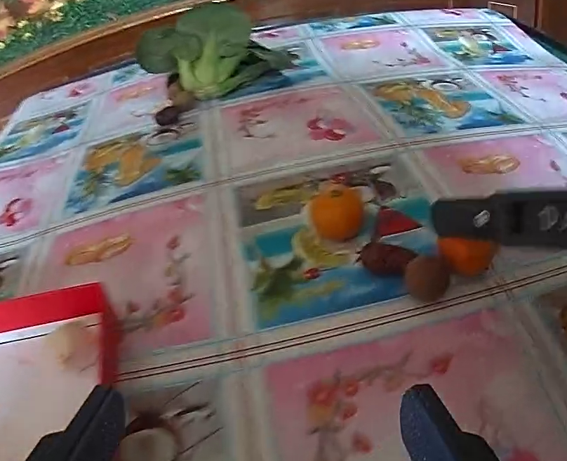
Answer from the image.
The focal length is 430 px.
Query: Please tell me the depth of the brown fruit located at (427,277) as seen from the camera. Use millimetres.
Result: 195 millimetres
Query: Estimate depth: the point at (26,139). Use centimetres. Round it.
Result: 45 centimetres
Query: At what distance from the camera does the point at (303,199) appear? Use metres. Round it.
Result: 0.28 metres
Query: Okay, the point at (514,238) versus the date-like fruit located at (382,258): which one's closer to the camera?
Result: the point at (514,238)
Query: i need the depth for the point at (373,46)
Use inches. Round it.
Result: 20 inches
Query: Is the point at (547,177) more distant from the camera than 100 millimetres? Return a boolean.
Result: true
